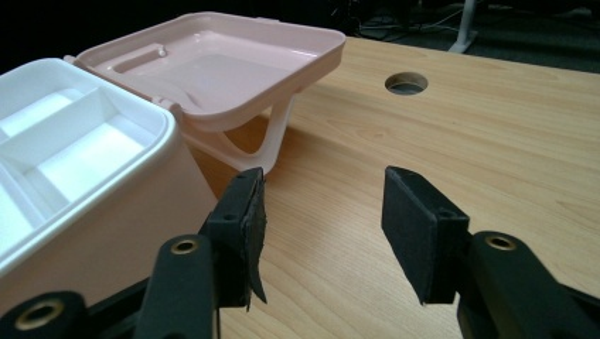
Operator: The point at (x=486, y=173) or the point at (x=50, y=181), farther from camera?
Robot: The more distant is the point at (x=486, y=173).
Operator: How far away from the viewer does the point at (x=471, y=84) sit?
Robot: Depth: 0.350 m.
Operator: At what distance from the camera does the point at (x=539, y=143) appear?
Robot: 0.277 m.
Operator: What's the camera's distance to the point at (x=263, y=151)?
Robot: It's 0.247 m away.
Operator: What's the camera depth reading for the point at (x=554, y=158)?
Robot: Around 0.263 m.
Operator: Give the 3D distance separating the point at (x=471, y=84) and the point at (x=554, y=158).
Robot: 0.126 m or so.
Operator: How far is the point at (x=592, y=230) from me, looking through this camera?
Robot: It's roughly 0.218 m from the lens.
